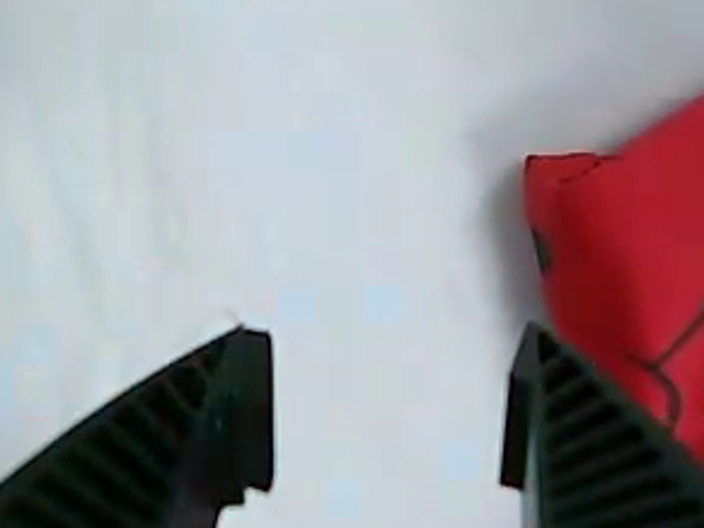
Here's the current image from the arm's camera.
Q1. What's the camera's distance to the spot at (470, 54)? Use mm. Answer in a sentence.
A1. Relative to the camera, the spot at (470, 54) sits at a depth of 236 millimeters.

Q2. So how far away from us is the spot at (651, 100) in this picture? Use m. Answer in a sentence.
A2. The depth of the spot at (651, 100) is 0.236 meters.

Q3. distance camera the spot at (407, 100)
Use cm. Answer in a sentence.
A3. From the lens, the spot at (407, 100) is about 23.8 centimeters away.

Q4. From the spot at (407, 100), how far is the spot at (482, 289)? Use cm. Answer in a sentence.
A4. Measured point to point, the spot at (407, 100) and the spot at (482, 289) are 4.5 centimeters apart.

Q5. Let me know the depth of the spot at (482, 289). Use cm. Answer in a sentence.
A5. Along the camera's viewing axis, the spot at (482, 289) is 24.4 centimeters out.

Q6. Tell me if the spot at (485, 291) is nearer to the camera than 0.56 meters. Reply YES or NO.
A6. YES

